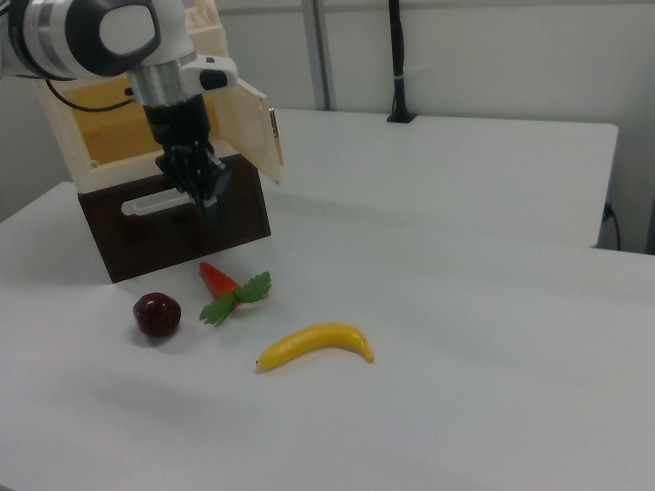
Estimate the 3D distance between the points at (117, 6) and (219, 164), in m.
0.228
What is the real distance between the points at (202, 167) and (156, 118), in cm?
8.5
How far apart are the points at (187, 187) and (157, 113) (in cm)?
12.0
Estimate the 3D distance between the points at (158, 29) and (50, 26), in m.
0.112
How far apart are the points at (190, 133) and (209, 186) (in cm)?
7.5
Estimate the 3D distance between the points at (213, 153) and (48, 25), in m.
0.244
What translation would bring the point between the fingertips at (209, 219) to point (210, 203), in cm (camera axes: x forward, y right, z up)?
-2.1, 0.5, 2.2
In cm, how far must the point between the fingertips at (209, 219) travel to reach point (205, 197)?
4.3
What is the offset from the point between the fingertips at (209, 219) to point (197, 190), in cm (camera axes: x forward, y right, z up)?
-4.0, -0.9, 3.7
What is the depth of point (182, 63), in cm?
73.7
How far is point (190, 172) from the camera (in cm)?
81.6
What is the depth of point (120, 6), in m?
0.639
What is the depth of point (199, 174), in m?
0.820
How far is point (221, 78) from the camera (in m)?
0.753
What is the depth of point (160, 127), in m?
0.773
